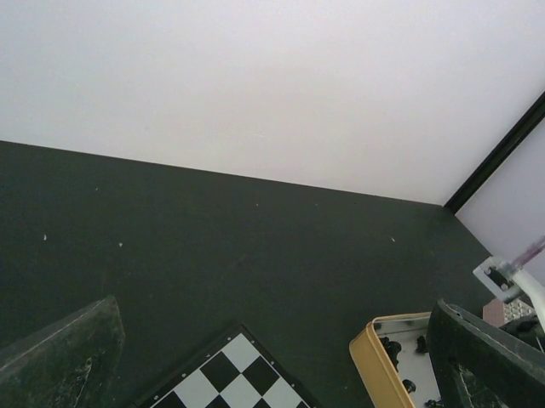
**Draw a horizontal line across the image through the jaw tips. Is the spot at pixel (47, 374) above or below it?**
Below.

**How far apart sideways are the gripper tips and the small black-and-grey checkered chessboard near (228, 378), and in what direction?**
4.9 cm left.

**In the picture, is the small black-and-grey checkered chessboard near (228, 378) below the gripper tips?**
Yes.

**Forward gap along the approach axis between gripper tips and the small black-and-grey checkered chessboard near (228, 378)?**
15.8 cm.

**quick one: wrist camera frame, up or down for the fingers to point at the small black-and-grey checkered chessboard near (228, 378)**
Down.

